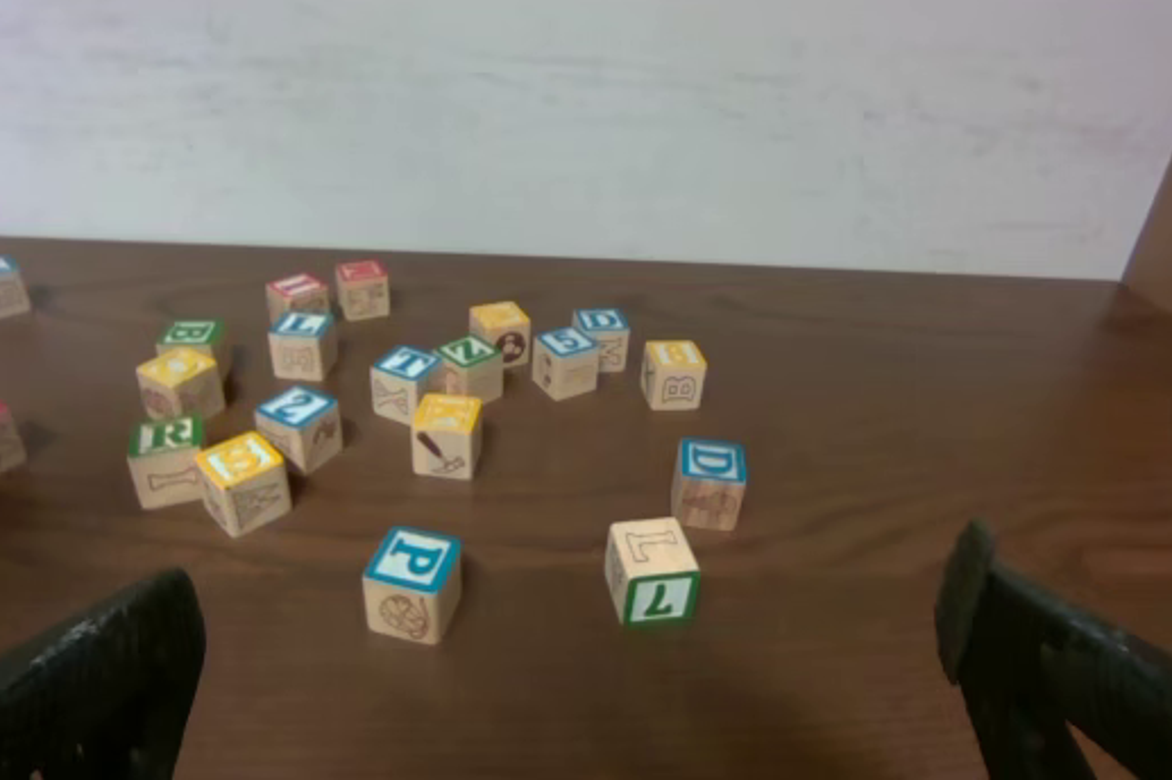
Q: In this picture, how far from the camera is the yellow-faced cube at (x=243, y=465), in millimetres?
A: 321 millimetres
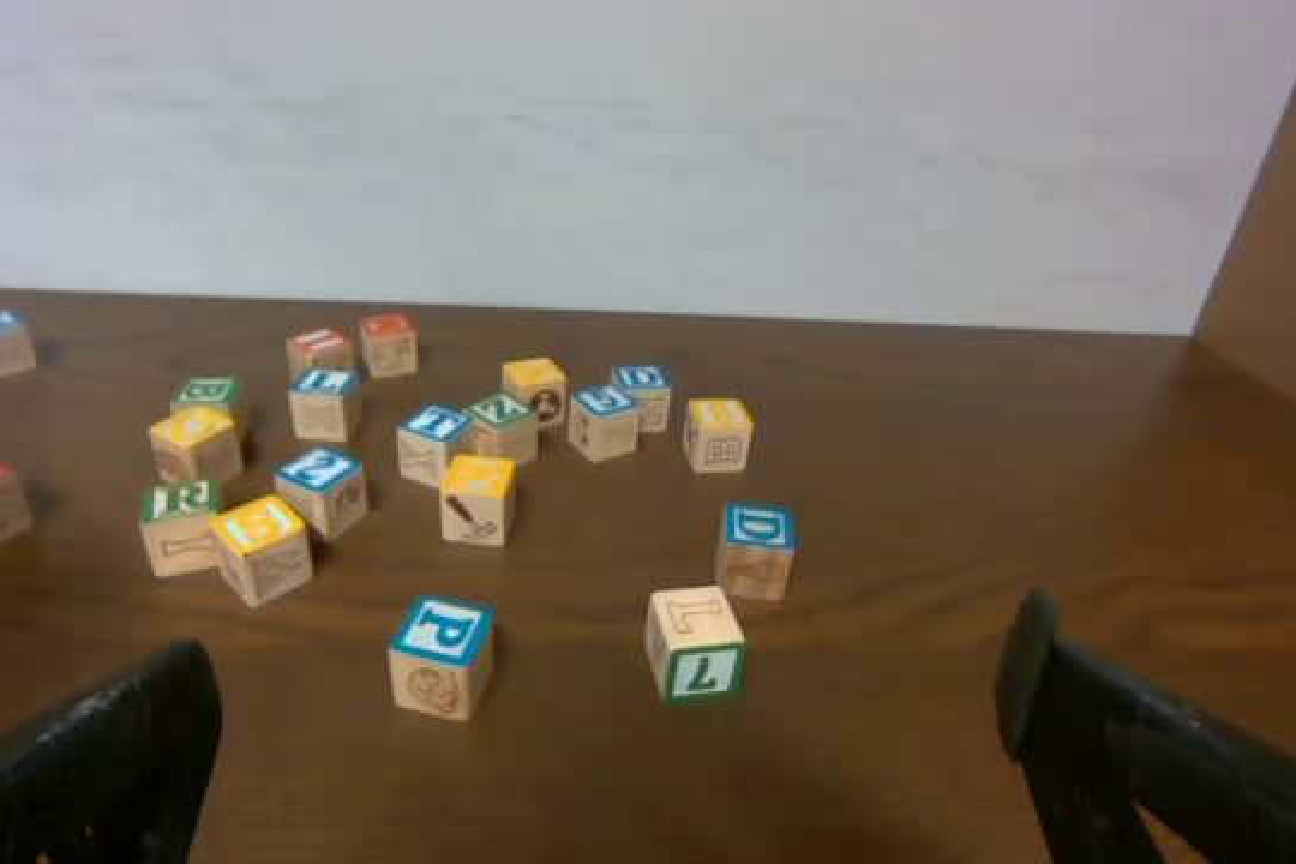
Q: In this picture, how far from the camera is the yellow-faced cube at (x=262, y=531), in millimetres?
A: 320 millimetres
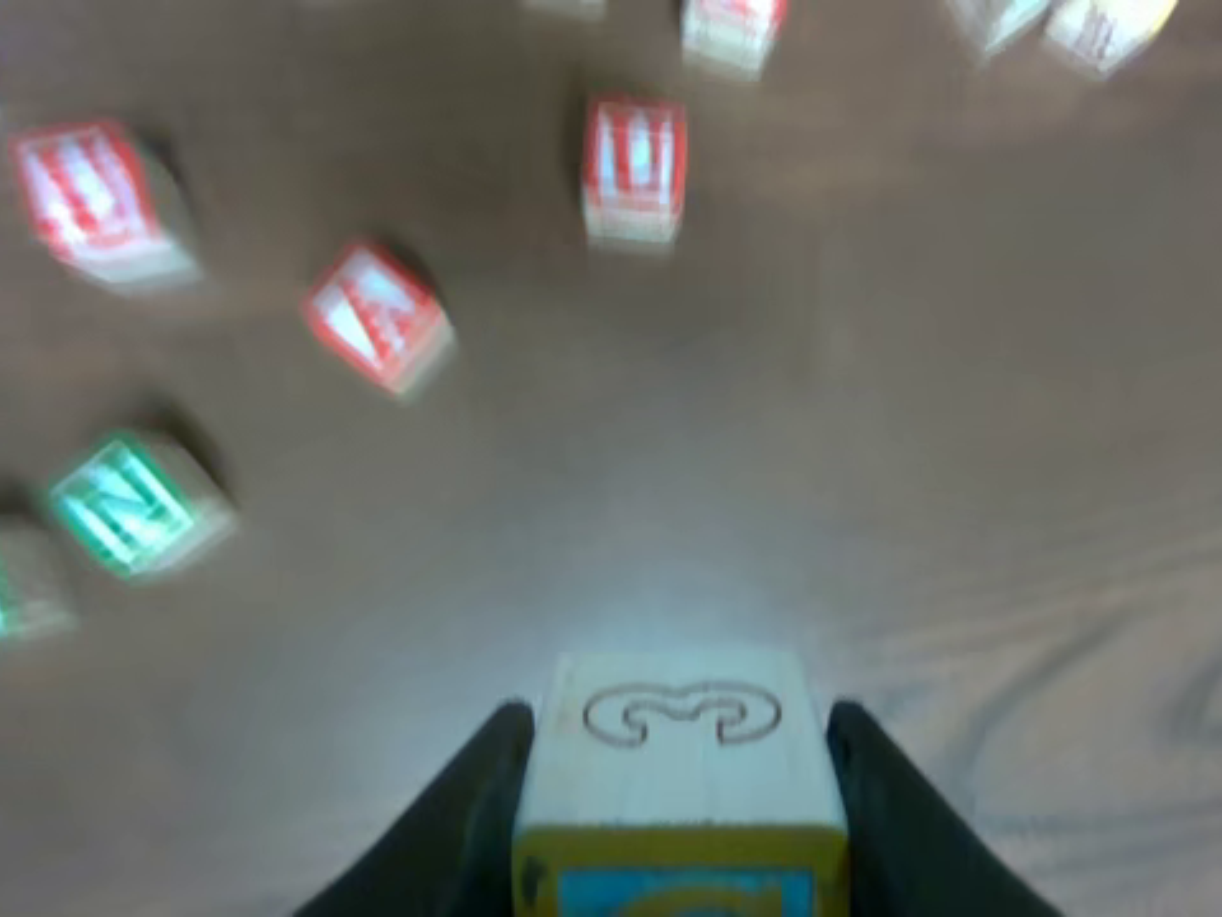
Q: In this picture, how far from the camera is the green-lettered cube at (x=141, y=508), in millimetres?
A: 238 millimetres
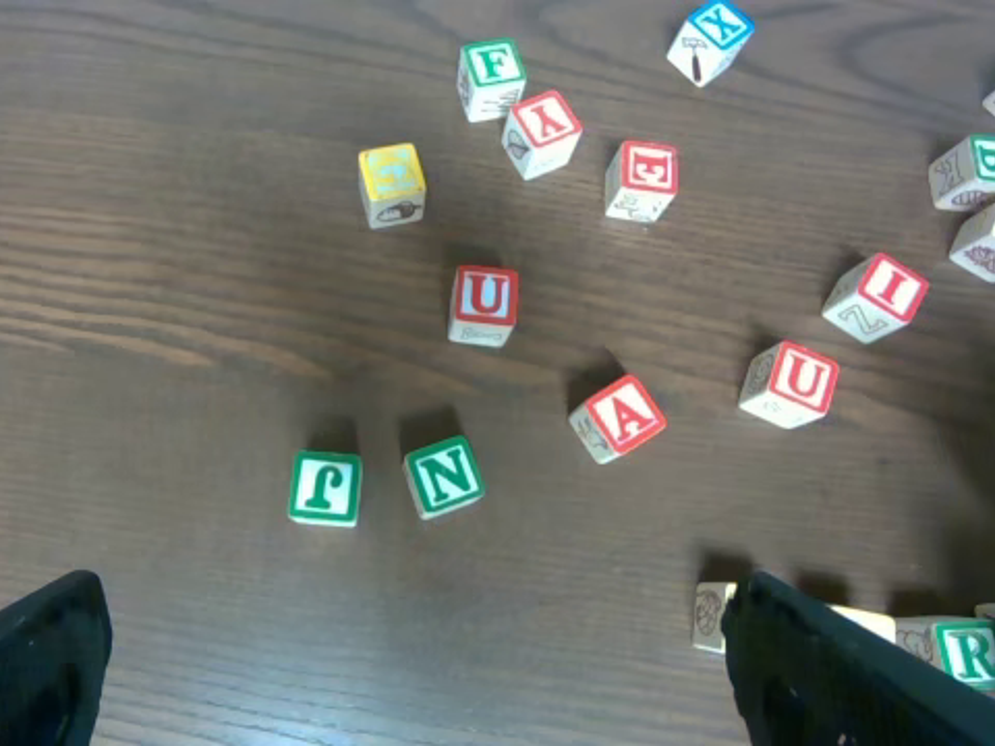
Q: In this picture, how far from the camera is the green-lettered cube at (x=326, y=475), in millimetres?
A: 302 millimetres
